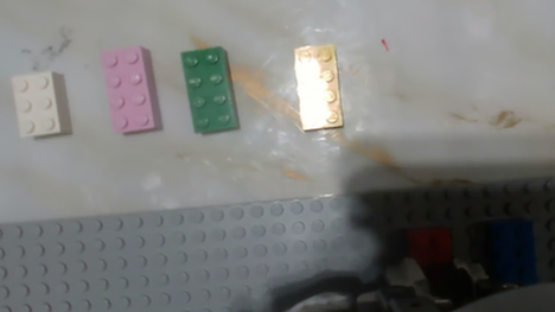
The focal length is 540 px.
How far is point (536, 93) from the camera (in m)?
0.221
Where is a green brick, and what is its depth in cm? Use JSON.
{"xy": [204, 62], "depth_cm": 20.9}
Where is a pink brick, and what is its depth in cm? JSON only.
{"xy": [127, 68], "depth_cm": 20.9}
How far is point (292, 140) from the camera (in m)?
0.220
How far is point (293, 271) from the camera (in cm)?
21.9
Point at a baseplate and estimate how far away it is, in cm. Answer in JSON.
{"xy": [131, 288], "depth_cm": 21.7}
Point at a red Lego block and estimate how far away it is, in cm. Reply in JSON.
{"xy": [431, 243], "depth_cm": 21.3}
